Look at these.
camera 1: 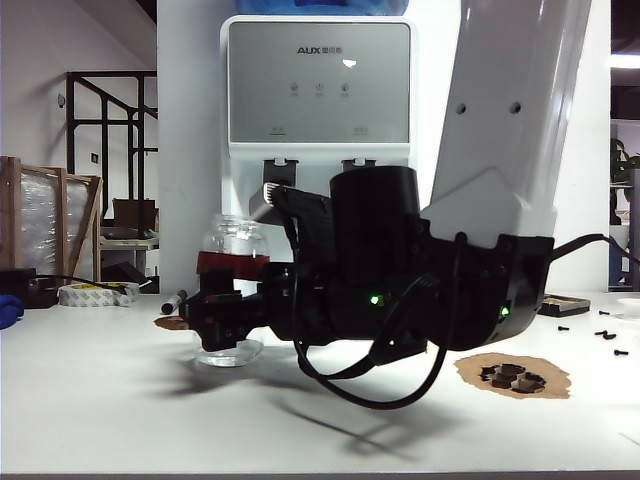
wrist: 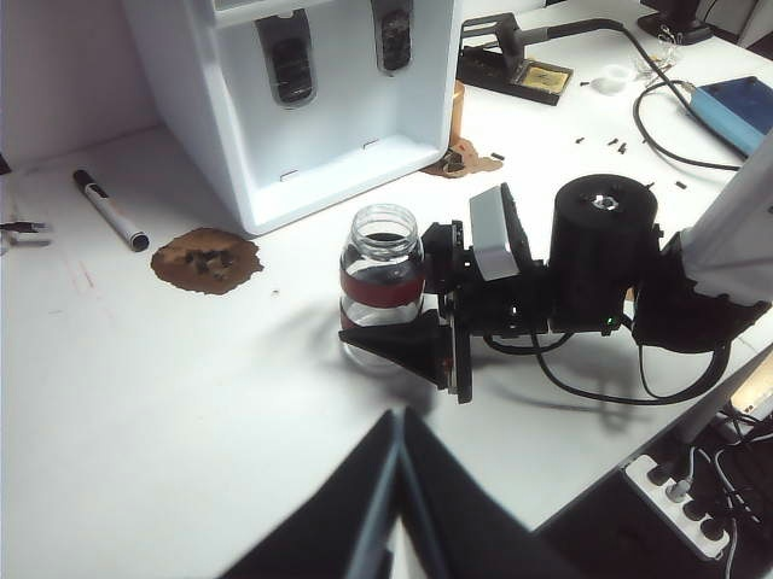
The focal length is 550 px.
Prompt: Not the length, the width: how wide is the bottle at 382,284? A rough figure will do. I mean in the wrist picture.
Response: I'd estimate 6 centimeters.

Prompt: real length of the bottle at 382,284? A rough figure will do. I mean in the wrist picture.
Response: Maybe 9 centimeters.

